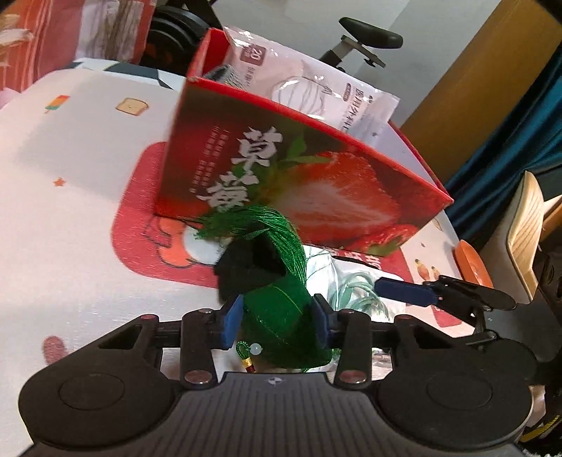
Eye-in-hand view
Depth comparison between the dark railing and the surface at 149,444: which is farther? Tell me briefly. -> No dark railing in view, so I can't say.
Which of the surface at 423,261 or the soft green tasselled pouch is the shorter distance from the camera? Tell me briefly. -> The soft green tasselled pouch is closer.
